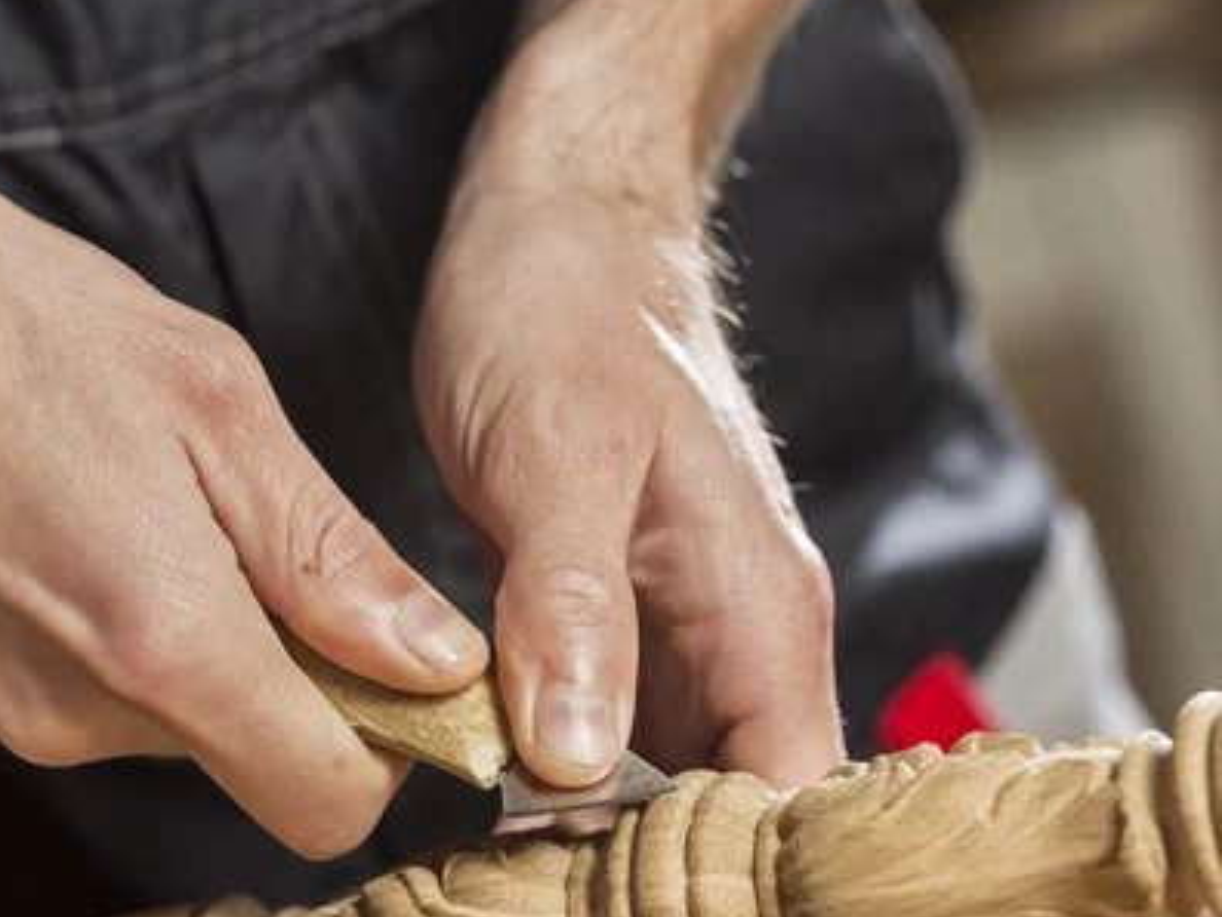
Relative to the camera, point (985, 551) is deeper than the chisel at (467, 739) by 274 millimetres.
The depth of point (982, 662) is 925 millimetres.
The camera is separated from point (655, 338) by 704 millimetres.
The distance from the camera to point (174, 263) is 811 millimetres.
A straight line from the chisel at (467, 739) to point (982, 662) would be 320 millimetres long.
